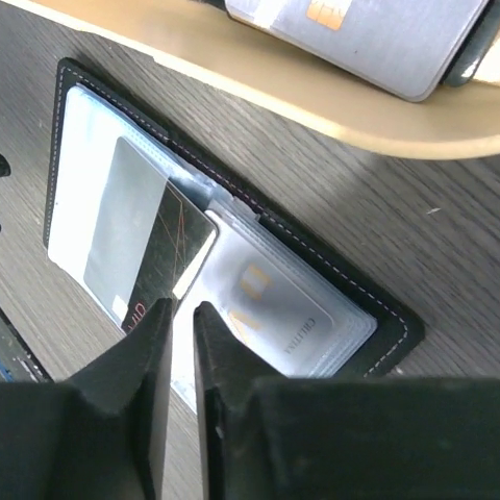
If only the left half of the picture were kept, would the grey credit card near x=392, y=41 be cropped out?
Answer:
Yes.
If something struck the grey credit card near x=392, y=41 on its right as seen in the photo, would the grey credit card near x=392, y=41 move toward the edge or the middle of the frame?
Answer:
The middle.
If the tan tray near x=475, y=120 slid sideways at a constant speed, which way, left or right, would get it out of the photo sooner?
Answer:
Right.
